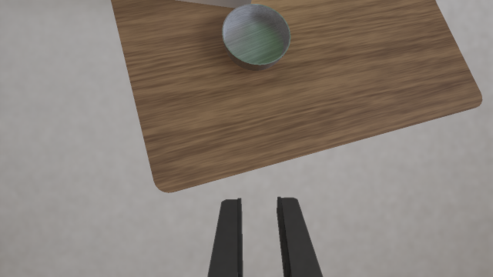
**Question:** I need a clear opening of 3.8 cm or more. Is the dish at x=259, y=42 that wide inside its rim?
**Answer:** Yes.

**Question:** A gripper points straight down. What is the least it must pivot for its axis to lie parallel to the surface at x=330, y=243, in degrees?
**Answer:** Roughly 90°.

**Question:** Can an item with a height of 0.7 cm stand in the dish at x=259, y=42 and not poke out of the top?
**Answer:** Yes.

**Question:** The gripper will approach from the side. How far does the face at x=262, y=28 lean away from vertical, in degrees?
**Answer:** Roughly 90°.

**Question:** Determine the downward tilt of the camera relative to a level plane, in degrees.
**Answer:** Roughly 73°.

